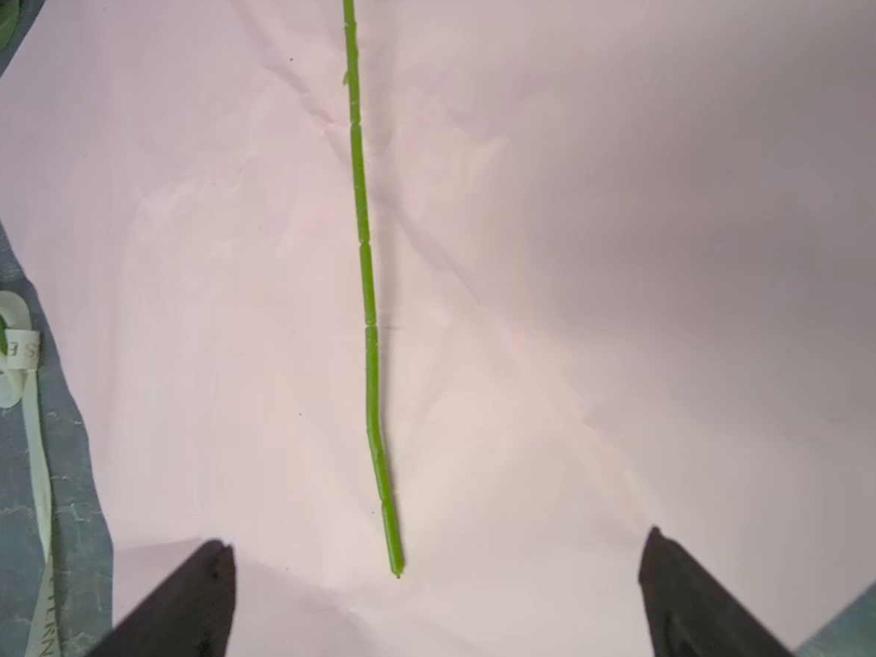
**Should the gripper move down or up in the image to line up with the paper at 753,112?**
up

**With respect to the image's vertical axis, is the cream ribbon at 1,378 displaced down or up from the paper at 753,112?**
down

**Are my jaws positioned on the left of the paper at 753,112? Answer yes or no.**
Yes

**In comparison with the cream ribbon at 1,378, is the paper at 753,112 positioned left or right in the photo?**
right

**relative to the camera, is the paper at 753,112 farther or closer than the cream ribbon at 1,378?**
closer

